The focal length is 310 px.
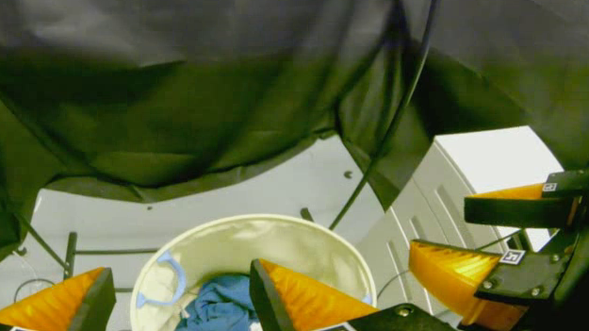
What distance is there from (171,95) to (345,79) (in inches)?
24.51

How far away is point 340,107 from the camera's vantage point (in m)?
1.23

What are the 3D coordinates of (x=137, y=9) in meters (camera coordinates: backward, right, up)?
(-0.592, -0.373, 0.453)

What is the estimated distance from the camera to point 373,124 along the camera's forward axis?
1.30 m

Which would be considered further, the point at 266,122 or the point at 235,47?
the point at 266,122

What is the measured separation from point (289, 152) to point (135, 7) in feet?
2.87

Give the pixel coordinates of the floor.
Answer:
[97, 223]

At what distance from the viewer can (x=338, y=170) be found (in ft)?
4.82

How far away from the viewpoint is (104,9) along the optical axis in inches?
21.48

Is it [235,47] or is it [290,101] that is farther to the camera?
[290,101]

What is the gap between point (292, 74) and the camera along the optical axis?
970mm

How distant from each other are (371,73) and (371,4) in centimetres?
31.4

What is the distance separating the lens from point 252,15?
0.75 meters

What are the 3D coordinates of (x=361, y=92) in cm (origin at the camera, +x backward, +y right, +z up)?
(-118.4, 28.7, 31.1)

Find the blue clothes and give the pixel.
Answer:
(220, 326)

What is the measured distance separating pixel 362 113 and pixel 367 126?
87 millimetres

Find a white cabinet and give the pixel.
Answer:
(474, 171)

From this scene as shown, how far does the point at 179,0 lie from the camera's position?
62.9 cm

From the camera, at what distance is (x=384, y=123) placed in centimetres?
128.4
